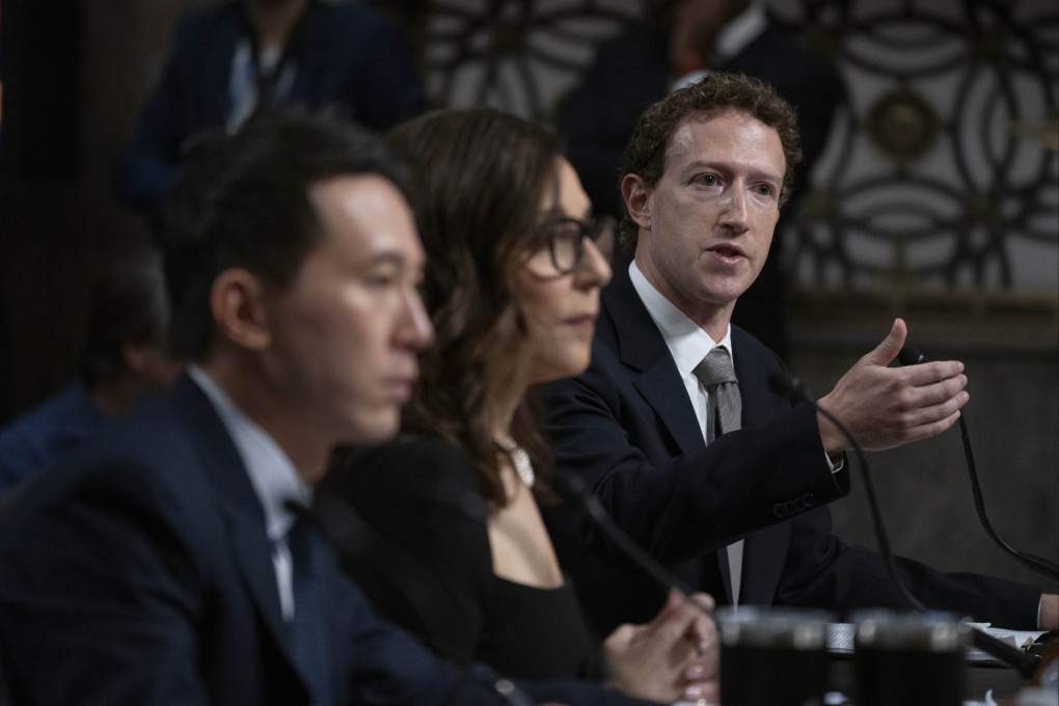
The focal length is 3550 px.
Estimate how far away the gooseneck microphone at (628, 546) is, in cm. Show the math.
Edges: (558, 470), (685, 597)
Actual span parallel to the image plane ≈ 19.2 cm
Span in the image = sqrt((685 - 558)^2 + (597 - 470)^2) = 180 px
Distance from the camera = focal length * actual span / span in the image = 3550 * 19.2 / 180 = 378.7 cm
